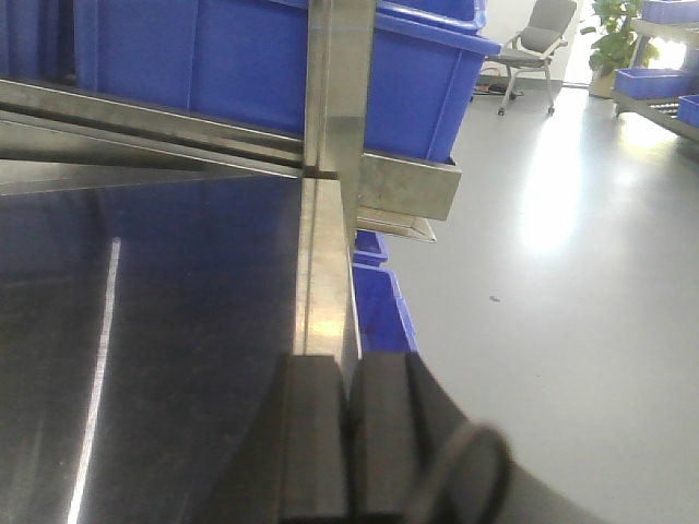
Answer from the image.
Prompt: Please report the distance between the lens and point column 512, row 412. Use meters. Round it.
Response: About 1.3 m

Prompt: Please report the distance between the lens and point column 18, row 290. Use meters. Round it.
Response: About 0.4 m

Prompt: Please report the distance between the lens and point column 606, row 305. Use meters. Round it.
Response: About 1.8 m

Prompt: Please report the distance between the lens and point column 546, row 173. Use meters. Round it.
Response: About 3.0 m

